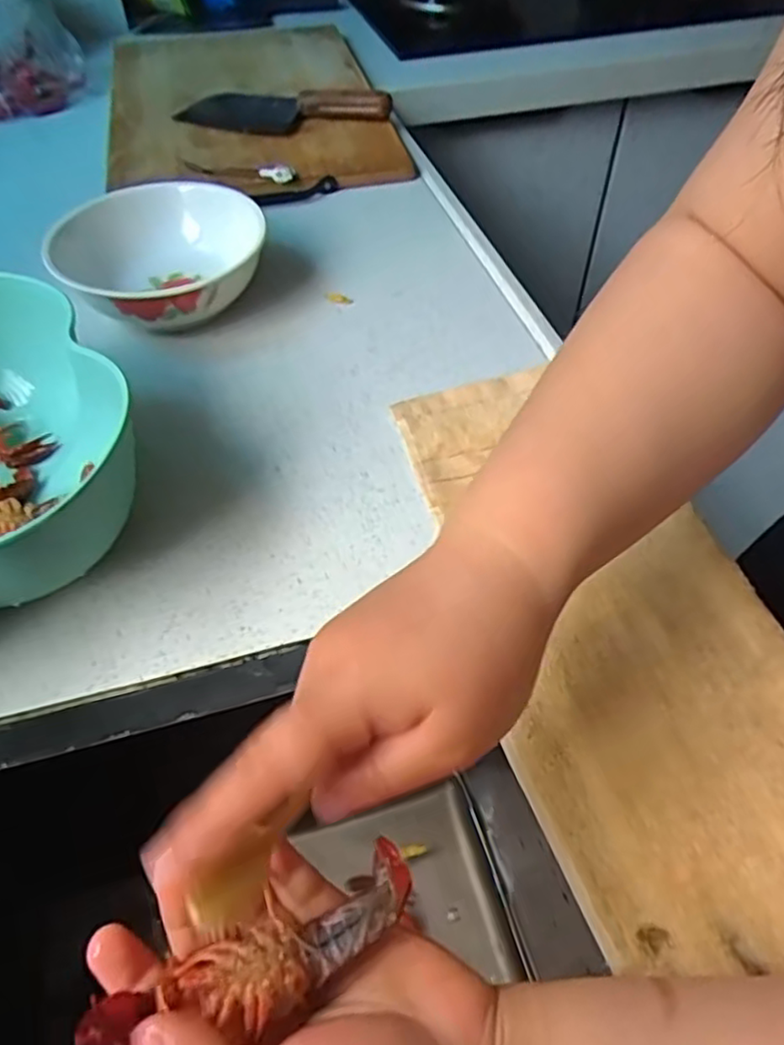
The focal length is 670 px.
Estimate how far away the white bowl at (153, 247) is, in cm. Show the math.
Edges: (41, 256), (260, 256)
True size: about 17.4 cm
Size in the image = 260 - 41 = 219 px
Distance = focal length * true size / size in the image = 670 * 17.4 / 219 = 53.2 cm
